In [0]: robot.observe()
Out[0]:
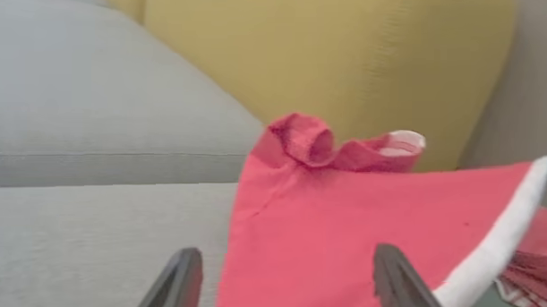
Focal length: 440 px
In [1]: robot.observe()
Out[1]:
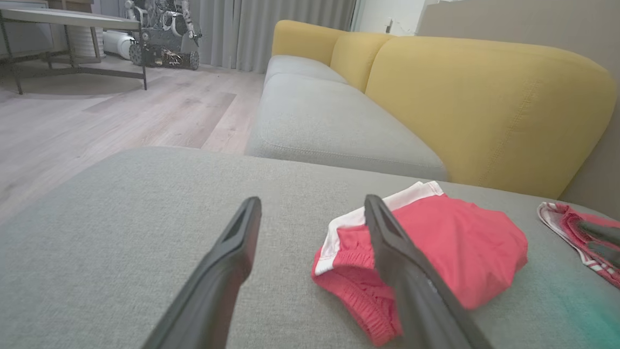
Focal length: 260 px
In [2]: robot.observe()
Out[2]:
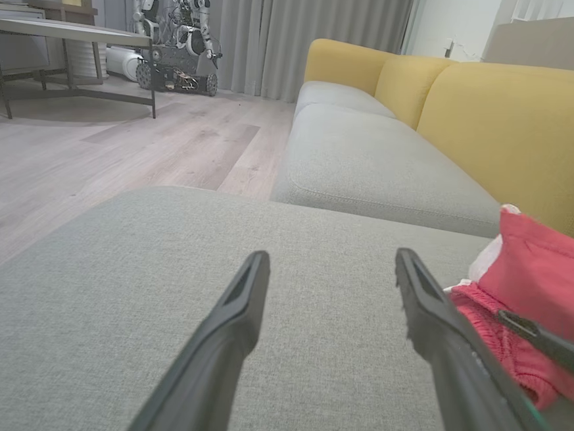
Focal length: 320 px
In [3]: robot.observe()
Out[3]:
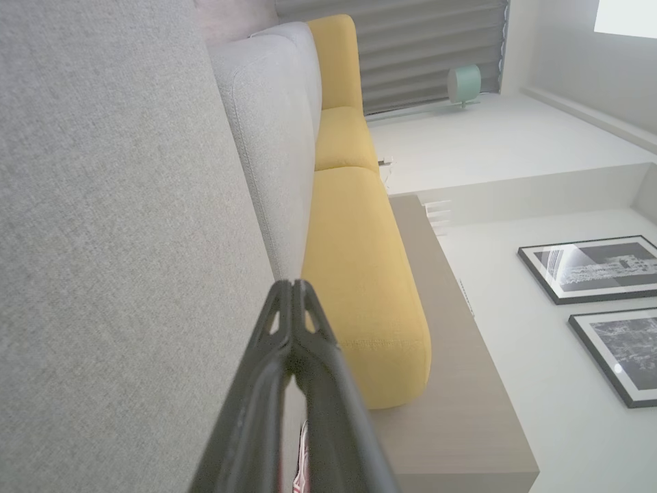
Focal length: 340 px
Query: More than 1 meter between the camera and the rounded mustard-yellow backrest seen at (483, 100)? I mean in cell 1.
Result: No
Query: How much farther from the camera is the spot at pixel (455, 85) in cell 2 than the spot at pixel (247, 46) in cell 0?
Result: 0.321 meters
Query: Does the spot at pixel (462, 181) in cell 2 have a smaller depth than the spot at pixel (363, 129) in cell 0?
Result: No
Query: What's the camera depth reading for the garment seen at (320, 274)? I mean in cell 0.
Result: ~0.247 meters
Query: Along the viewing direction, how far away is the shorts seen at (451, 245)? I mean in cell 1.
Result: ~0.262 meters
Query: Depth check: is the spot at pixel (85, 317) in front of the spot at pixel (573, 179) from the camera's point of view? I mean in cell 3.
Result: Yes
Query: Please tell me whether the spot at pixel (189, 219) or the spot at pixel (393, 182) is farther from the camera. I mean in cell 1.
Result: The spot at pixel (393, 182)
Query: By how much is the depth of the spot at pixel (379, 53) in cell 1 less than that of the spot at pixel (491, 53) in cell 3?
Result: 1.915 meters
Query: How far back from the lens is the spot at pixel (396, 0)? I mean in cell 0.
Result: ~0.628 meters
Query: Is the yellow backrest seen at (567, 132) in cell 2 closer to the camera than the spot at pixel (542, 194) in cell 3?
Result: Yes
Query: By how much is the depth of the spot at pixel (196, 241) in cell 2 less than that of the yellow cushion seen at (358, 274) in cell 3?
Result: 0.626 meters
